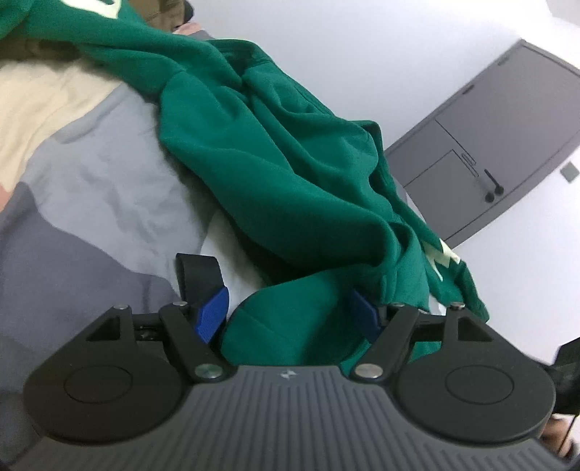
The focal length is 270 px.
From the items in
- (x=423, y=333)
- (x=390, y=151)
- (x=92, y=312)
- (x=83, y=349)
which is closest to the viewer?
(x=83, y=349)

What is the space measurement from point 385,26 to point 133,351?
1.74 meters

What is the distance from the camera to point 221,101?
0.27 m

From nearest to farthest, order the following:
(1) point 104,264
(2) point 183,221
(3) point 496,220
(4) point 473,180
(1) point 104,264, (2) point 183,221, (3) point 496,220, (4) point 473,180

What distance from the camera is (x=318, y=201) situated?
16.6 cm

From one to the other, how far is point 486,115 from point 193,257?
178.1 centimetres

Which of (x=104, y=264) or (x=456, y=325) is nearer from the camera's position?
(x=456, y=325)

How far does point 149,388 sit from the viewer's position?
0.05 meters

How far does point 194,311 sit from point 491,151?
1610 mm

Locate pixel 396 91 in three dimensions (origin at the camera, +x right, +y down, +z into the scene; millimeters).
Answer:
(691, -891, 1488)

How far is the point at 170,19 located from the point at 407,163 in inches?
63.60

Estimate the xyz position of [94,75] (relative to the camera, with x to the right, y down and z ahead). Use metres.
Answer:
(-0.205, -0.161, 0.192)

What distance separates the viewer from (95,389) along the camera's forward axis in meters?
0.04

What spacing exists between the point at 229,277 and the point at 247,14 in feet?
4.95

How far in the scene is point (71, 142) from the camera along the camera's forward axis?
0.485 ft

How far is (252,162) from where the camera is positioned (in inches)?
7.75

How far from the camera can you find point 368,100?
1545 mm

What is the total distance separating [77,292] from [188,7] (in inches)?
21.17

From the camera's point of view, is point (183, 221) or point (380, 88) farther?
point (380, 88)

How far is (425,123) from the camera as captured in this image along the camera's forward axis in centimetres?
160.6

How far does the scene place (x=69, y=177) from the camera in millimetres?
137

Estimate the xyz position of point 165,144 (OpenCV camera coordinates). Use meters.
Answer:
(-0.117, -0.081, 0.227)

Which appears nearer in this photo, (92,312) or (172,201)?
(92,312)
